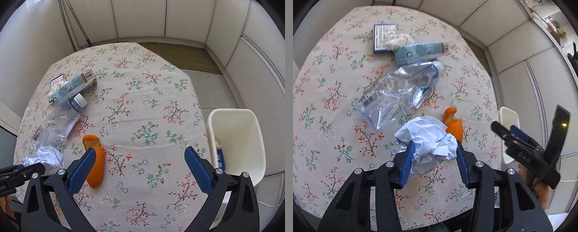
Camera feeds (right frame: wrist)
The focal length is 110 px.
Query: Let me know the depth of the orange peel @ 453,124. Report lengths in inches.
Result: Its depth is about 8.6 inches.
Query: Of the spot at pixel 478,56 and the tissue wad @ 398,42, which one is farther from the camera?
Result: The spot at pixel 478,56, I'd say.
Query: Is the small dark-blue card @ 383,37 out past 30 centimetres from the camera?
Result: nope
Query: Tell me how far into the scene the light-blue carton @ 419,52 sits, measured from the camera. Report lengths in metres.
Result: I'd say 0.181 metres.
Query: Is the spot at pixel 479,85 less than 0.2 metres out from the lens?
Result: nope
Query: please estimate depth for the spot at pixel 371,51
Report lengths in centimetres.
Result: I'd say 18.1 centimetres.
